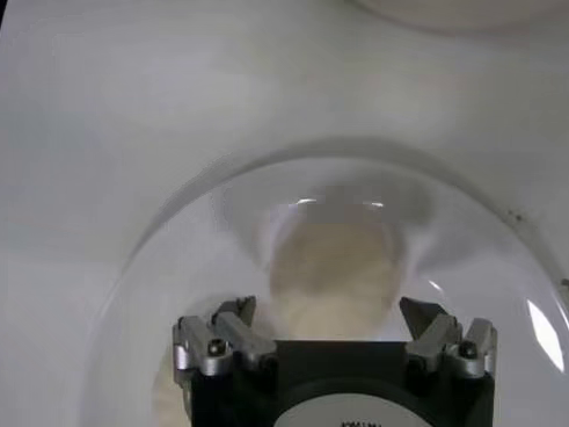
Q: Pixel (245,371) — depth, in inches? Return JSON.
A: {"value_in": 5.7}
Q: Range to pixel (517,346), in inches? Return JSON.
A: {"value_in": 9.3}
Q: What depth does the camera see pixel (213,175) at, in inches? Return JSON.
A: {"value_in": 10.9}
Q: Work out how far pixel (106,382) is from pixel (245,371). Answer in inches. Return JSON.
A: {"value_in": 5.9}
